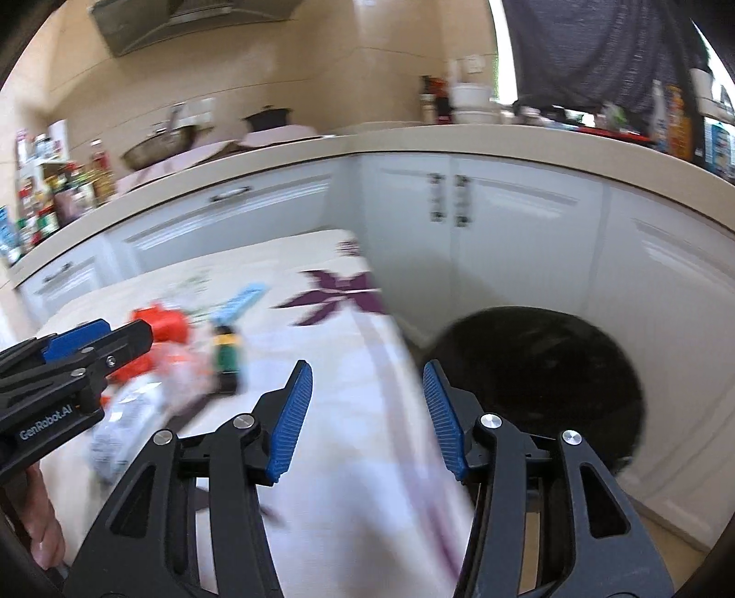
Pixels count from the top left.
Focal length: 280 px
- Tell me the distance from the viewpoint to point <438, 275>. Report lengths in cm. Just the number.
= 75.8
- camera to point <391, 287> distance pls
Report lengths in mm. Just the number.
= 993
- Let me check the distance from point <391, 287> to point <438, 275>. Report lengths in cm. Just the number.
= 26.0
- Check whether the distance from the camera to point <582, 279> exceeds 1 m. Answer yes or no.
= no
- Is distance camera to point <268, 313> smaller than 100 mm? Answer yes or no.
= no
